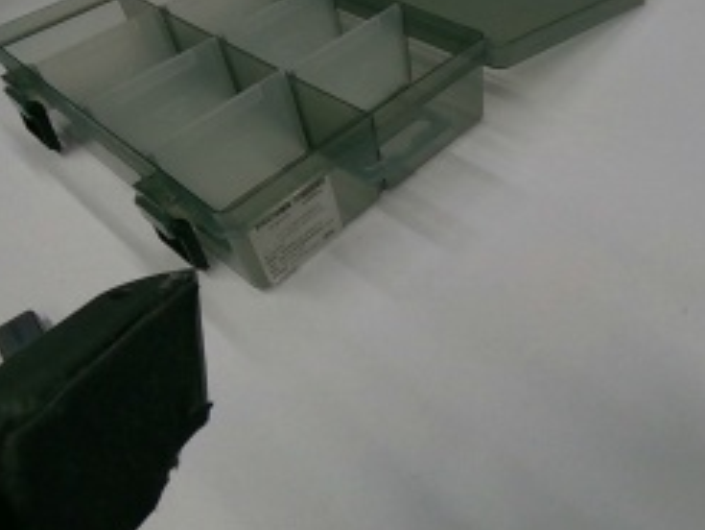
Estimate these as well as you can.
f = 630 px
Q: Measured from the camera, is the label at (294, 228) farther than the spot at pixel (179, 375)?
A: Yes
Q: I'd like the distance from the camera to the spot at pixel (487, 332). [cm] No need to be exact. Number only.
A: 20
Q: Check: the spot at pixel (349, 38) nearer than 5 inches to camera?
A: No
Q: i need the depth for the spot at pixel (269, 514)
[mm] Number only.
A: 179
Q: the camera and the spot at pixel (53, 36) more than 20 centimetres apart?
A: Yes
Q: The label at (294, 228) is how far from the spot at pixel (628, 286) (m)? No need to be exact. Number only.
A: 0.12
